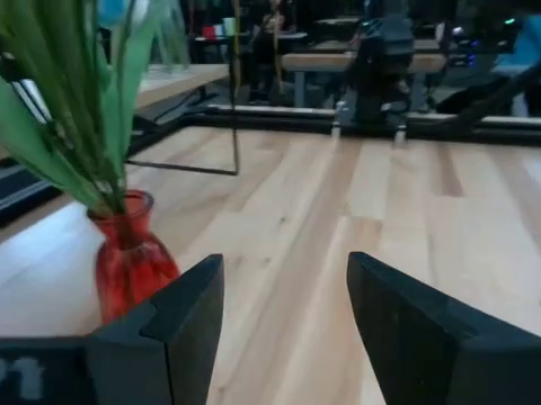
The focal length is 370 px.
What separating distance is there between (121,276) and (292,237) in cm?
19.5

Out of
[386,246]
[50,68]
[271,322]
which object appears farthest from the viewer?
[386,246]

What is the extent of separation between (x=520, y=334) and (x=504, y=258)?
0.314 meters

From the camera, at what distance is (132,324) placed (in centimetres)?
6.3

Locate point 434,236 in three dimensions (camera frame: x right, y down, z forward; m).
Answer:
(0.160, 0.034, 0.363)

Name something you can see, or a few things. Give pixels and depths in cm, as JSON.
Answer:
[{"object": "red vase", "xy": [131, 264], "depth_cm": 20.3}]

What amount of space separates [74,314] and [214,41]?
4.081 meters

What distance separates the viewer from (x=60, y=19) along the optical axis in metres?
0.135

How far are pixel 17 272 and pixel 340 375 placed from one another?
0.975 ft

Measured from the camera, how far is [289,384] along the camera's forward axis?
22.2 cm

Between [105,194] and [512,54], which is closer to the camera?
[105,194]

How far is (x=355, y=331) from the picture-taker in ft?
0.845

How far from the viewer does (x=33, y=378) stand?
34mm

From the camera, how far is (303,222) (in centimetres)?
39.4

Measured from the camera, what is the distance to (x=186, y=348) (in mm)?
66

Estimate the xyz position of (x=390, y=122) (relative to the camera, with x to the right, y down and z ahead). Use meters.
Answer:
(0.205, -0.138, 0.634)

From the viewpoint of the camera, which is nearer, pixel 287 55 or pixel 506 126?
pixel 506 126

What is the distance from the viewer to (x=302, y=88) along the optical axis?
195.0 cm
